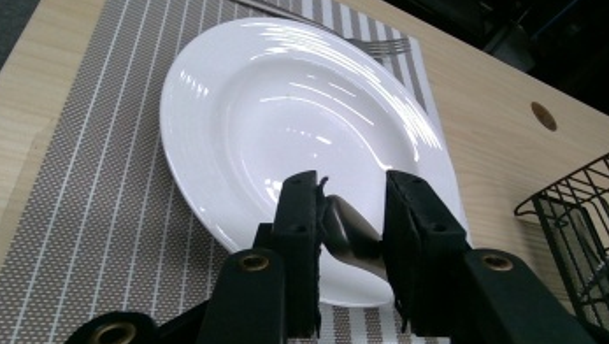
[request] How much further from the camera does point (515, 93) appear to be than point (90, 204)? Answer in a sentence.
[reply] Point (515, 93) is farther from the camera than point (90, 204) by 30.7 cm.
[request] Give me the depth of point (20, 64). Answer in a sentence.
[reply] Point (20, 64) lies at roughly 22.0 cm from the camera.
[request] How far off is point (64, 83) from point (90, 204)? Answer in a sentence.
[reply] A straight line from point (90, 204) to point (64, 83) would be 7.8 cm long.
[request] Tell me the distance from the viewpoint to point (534, 34). Answer in a sentence.
[reply] As far as I can tell, point (534, 34) is 234.3 cm from the camera.
[request] Checking: how far is point (606, 225) from my camera right now? Answer in a sentence.
[reply] The range from the camera to point (606, 225) is 43.6 cm.
